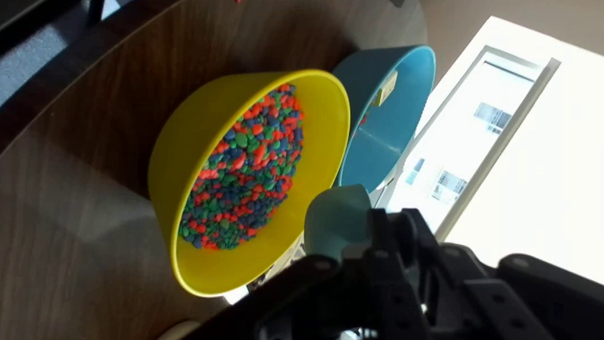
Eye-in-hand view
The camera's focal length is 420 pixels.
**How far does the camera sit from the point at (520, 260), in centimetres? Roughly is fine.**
12 cm.

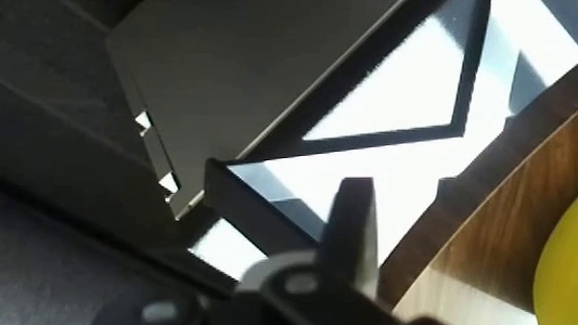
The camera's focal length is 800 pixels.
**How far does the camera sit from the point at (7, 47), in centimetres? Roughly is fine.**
128 cm.

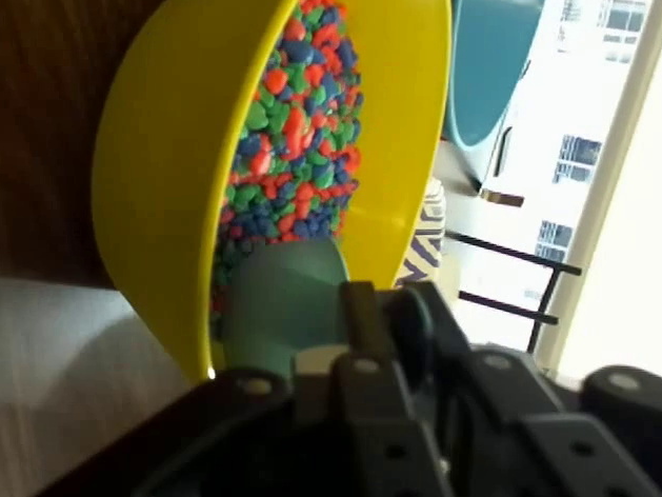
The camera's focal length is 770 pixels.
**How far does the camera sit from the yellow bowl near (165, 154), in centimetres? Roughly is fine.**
19 cm.

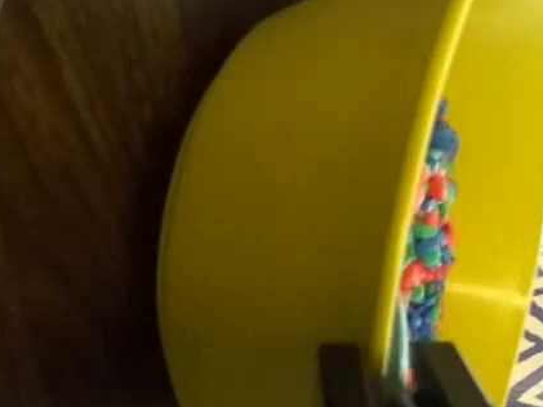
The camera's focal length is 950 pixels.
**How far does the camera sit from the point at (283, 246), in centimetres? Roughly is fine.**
18 cm.

